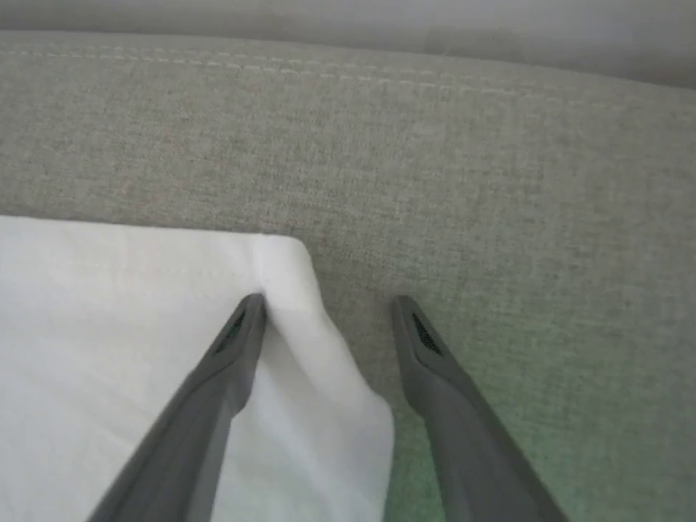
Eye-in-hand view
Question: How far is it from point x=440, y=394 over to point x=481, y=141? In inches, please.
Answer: 3.5 inches

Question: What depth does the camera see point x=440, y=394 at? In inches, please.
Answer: 3.1 inches

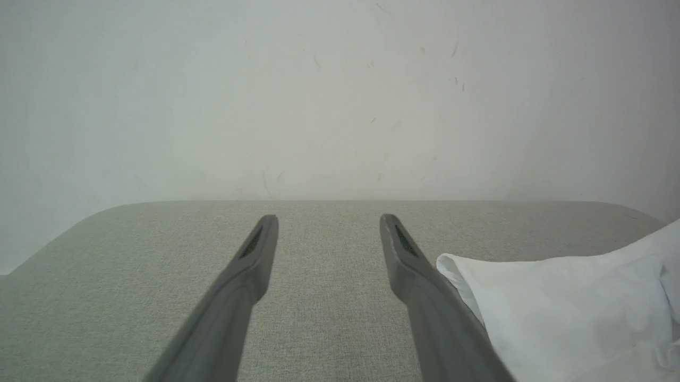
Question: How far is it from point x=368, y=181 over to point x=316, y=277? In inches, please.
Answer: 14.8 inches

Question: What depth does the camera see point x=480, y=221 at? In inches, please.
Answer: 15.2 inches

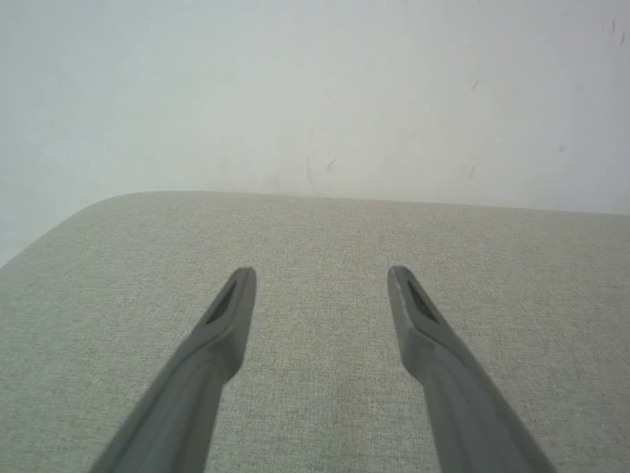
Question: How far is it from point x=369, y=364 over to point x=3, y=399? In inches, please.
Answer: 8.5 inches

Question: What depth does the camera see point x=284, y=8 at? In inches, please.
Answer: 17.4 inches

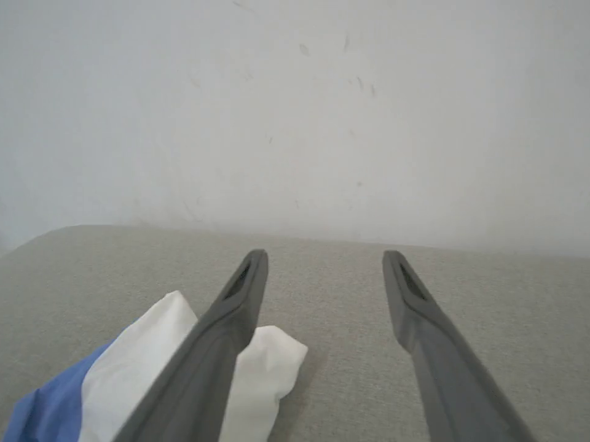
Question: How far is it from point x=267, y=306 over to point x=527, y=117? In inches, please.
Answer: 16.9 inches

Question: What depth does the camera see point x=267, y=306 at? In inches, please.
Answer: 13.7 inches

